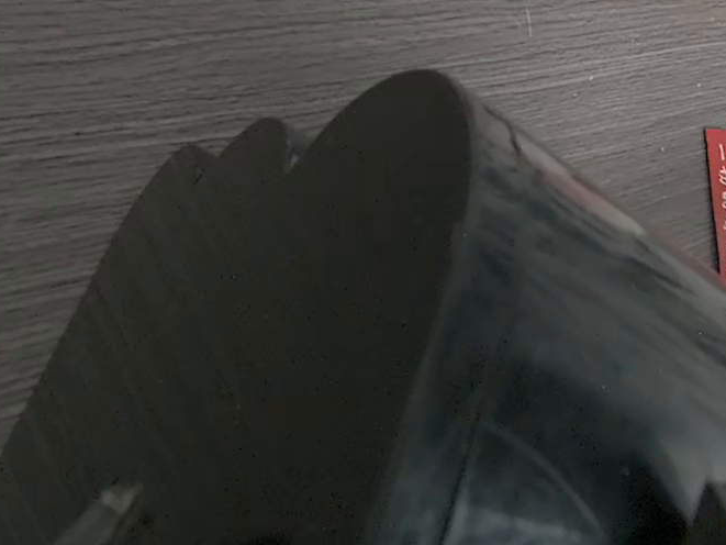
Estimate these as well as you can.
From this vantage point, how far off is point (225,66), in inches? Leave out the unit. -> 10.3
Pick the nearer of point (690,171) and point (20,110). -> point (20,110)
From the camera, how far is point (47,90), in inches? Leave out the unit. -> 9.2
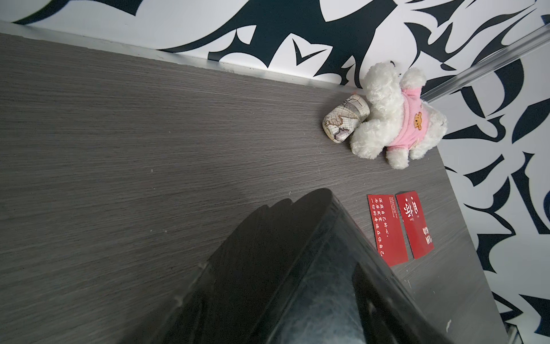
From this vantage point, how far off is point (185,66), in inches? Leave out the unit. -> 12.3
Pick the nearer of point (288,159) and point (84,153). -> point (84,153)
From the camera, how far is point (62,51), in inches? Leave out the unit. -> 9.5
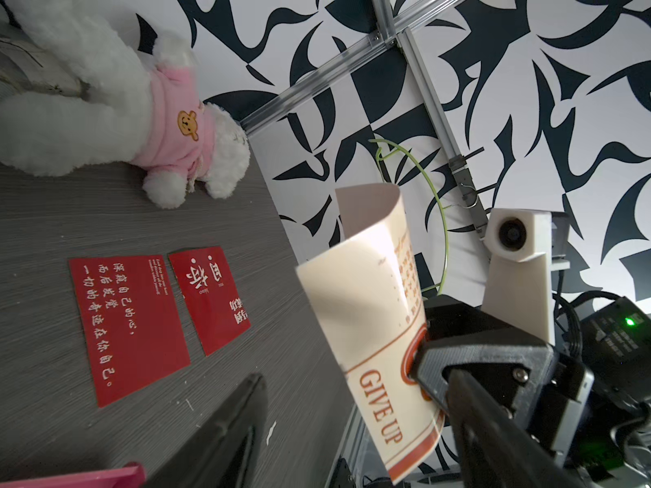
From this vantage point, how far off is point (588,338), in inches? Leave out the unit. -> 7.0
Pick the nearer of point (262,397) and point (164,415). -> point (262,397)
From the camera, how far is point (193,186), in inches? Leave out the unit. -> 18.6
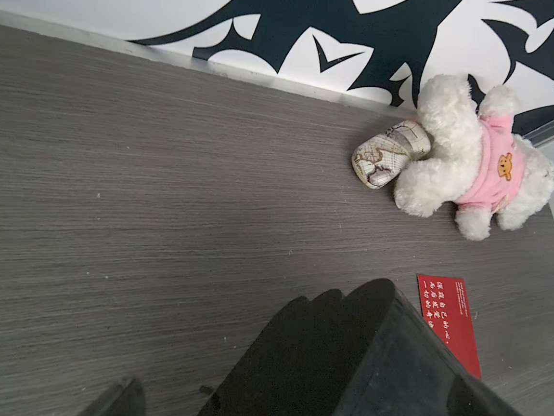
From this vantage point, how far off is point (129,408), in inches? Leave out the unit. -> 3.9
Pick the nearer of point (357,99) and point (96,194). -> point (96,194)
From the camera, how far is point (525,300), in inches? Leave out the unit. -> 21.5
